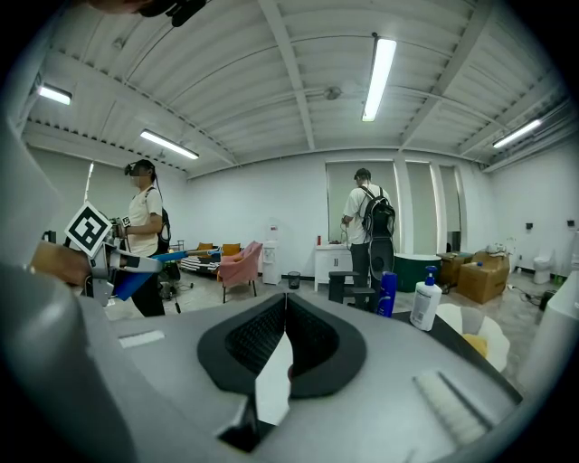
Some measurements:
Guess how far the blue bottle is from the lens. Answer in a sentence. The camera is 0.3 m from the blue bottle.
